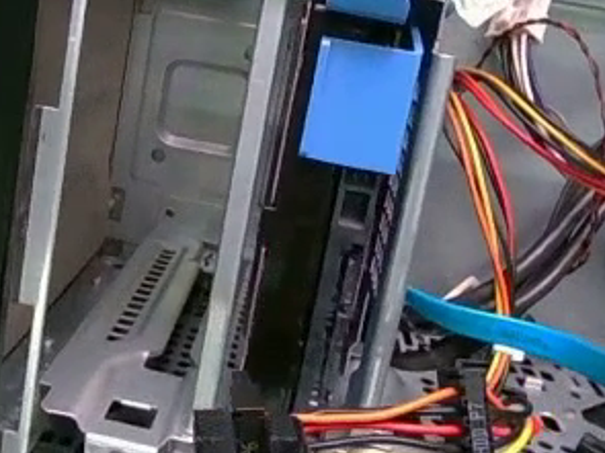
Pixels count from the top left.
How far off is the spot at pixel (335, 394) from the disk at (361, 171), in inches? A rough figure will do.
2
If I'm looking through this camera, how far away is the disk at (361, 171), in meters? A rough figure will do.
0.18
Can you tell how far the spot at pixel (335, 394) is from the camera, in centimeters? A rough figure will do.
20
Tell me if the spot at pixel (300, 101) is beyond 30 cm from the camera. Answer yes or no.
No.
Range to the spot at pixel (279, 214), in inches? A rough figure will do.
7
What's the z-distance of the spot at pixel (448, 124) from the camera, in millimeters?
278
